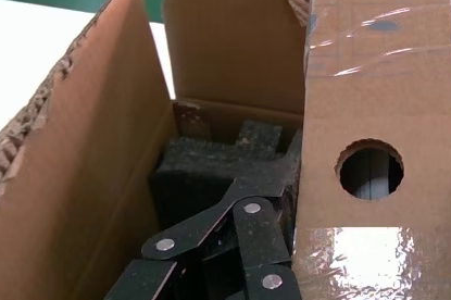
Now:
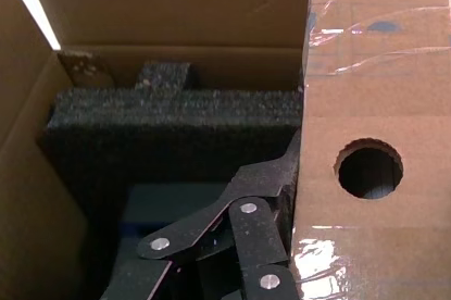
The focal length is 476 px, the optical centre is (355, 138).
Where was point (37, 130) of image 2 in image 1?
[150, 172]
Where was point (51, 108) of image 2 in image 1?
[162, 152]
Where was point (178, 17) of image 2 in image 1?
[281, 90]
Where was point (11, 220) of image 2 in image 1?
[121, 247]
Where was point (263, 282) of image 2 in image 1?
on the gripper
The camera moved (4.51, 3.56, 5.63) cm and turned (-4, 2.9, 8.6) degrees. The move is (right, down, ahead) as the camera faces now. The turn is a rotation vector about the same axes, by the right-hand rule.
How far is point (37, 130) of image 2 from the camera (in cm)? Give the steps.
In image 1: (150, 172)
Lens distortion: small
With the camera's turn undone = (150, 172) rotated by (4, -2.9, -8.6) degrees = (127, 172)
Parallax in x = 127 − 37 = 90 px
Pixels from centre = 127 − 355 = -228 px
Depth = (focal length × move right − pixels from centre × move ahead) / parallax = (476 × 4.51 − (-228) × 5.63) / 90 = (2146.76 − (-1283.64)) / 90 = 3430.4 / 90 = 38.1 cm
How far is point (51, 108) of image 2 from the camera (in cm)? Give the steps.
In image 1: (162, 152)
Lens distortion: small
With the camera's turn undone = (162, 152) rotated by (4, -2.9, -8.6) degrees = (136, 150)
Parallax in x = 136 − 51 = 85 px
Pixels from centre = 136 − 355 = -219 px
Depth = (focal length × move right − pixels from centre × move ahead) / parallax = (476 × 4.51 − (-219) × 5.63) / 85 = (2146.76 − (-1232.97)) / 85 = 3379.73 / 85 = 39.8 cm
